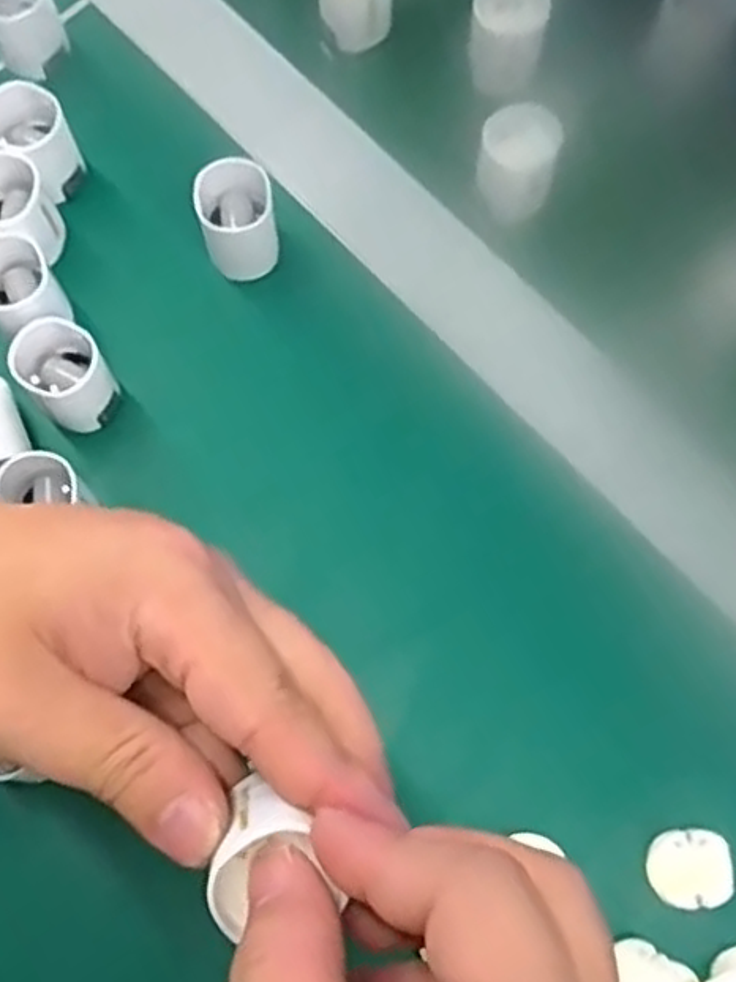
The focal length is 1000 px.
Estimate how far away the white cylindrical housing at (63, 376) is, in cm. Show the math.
Opposite edges: (15, 335), (104, 424)
Actual size ≈ 4.7 cm
Size in pixels = √((104 - 15)² + (424 - 335)²) = 126 px
Distance = focal length × actual size / size in pixels = 1000 × 4.7 / 126 = 37.3 cm
